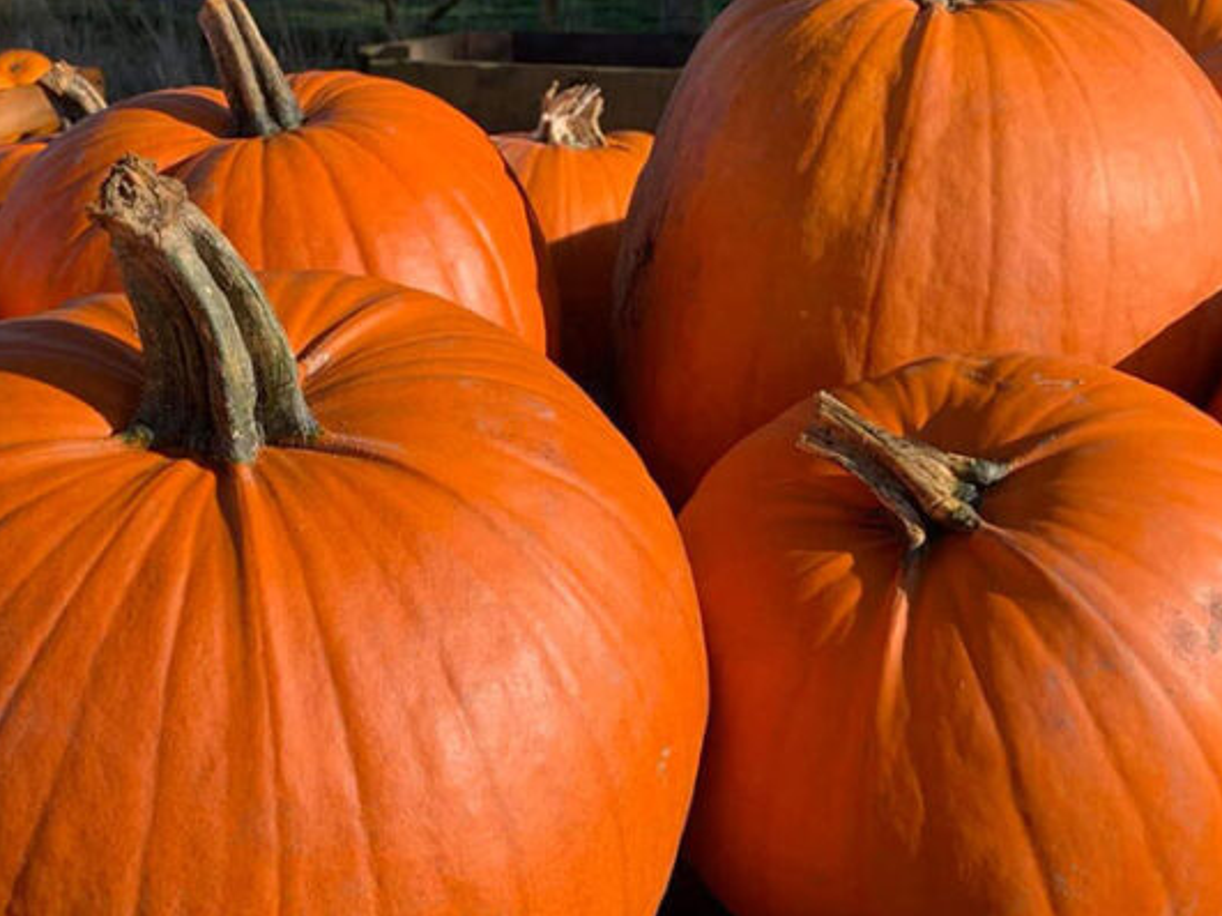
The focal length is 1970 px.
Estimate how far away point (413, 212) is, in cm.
101.2
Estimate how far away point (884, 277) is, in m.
0.941
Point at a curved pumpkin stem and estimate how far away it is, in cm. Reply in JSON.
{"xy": [199, 327], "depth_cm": 70.7}
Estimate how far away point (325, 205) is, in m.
0.998
